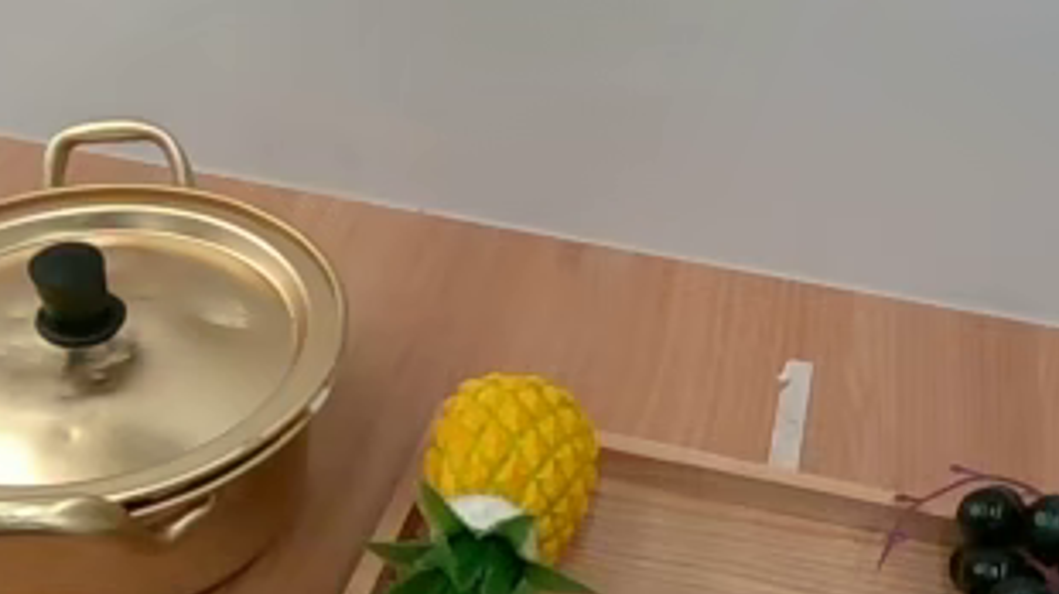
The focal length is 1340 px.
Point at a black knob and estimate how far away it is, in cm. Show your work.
Pixel: (83, 312)
Edge pixels: (71, 245), (84, 347)
Apparent span = √((84 − 71)² + (347 − 245)²) = 103 px
Real span ≈ 3.3 cm
Distance = focal length × real span / apparent span = 1340 × 3.3 / 103 = 42.9 cm
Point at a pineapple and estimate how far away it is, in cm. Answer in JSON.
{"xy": [507, 476], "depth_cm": 42.0}
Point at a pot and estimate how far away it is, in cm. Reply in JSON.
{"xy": [73, 380], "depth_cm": 41.5}
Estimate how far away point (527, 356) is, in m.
0.559
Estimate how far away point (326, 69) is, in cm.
59.0
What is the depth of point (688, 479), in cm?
49.0
